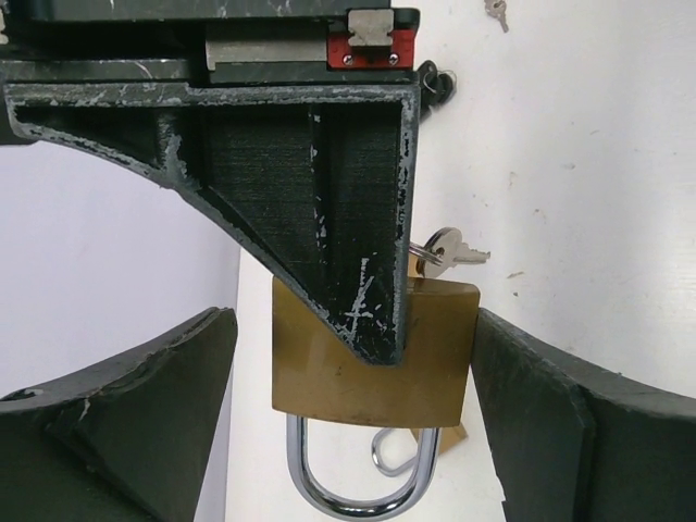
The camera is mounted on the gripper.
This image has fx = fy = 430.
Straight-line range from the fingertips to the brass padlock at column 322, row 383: 2.5 centimeters.
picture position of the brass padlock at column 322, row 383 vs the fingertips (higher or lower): Lower.
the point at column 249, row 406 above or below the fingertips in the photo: Below.
